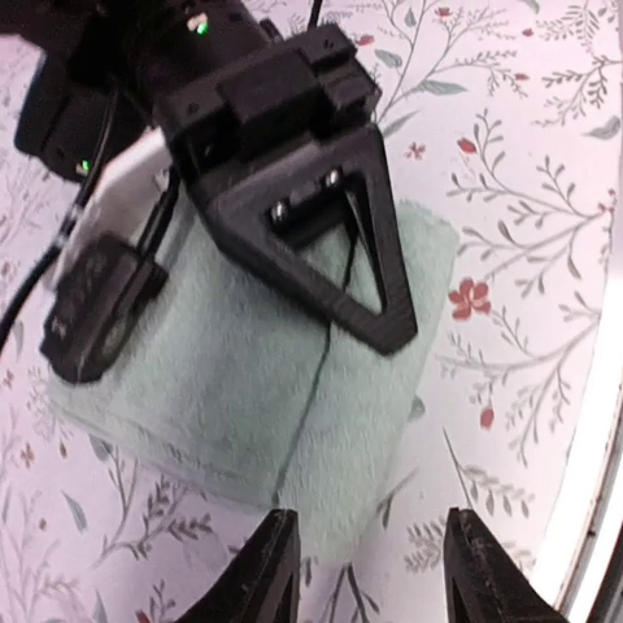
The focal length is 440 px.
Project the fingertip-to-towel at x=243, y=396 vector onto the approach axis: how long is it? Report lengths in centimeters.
Something like 8.1 cm.
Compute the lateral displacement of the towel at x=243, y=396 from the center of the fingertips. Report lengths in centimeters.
I'd say 5.4 cm left.
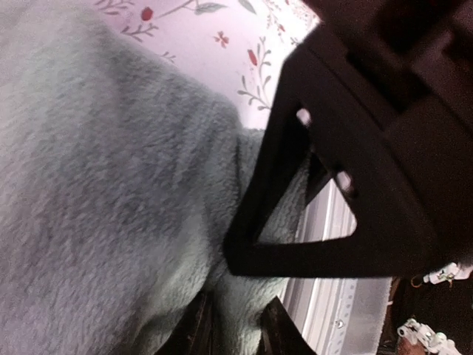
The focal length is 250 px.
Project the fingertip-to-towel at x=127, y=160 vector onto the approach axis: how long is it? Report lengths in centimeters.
Something like 0.8 cm.
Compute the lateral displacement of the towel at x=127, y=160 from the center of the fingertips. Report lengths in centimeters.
I'd say 3.5 cm left.
